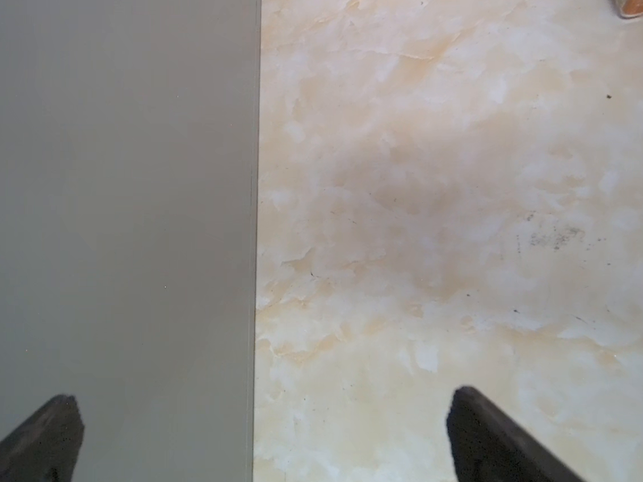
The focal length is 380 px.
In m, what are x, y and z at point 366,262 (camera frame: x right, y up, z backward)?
(0.029, -0.013, -0.279)

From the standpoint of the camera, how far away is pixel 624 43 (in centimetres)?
26.3

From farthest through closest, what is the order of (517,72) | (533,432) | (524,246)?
1. (517,72)
2. (524,246)
3. (533,432)

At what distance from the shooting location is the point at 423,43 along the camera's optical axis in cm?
30.7

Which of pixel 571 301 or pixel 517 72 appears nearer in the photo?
pixel 571 301

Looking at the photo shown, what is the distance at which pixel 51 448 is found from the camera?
0.262ft

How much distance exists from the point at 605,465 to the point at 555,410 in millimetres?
26

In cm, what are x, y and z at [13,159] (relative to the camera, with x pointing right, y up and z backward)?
(-11.6, 2.8, -12.6)

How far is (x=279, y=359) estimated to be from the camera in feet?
0.92

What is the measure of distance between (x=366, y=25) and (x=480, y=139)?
0.14 m

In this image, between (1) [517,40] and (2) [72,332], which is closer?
(2) [72,332]

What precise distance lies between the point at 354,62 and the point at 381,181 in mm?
109

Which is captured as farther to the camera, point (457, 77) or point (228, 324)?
point (457, 77)

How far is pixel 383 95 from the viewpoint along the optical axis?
306 millimetres

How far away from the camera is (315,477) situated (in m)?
0.26

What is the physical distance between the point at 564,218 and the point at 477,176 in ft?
0.17

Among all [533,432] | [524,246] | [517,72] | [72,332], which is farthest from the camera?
[517,72]

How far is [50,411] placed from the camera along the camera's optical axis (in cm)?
8.0

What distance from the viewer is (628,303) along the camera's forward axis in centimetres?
23.3

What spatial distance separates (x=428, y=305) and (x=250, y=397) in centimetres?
13.5

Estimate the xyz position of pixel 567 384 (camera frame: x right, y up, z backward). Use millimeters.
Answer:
(125, -68, -232)

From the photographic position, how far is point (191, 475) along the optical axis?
21.5 cm

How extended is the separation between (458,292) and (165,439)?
0.610ft
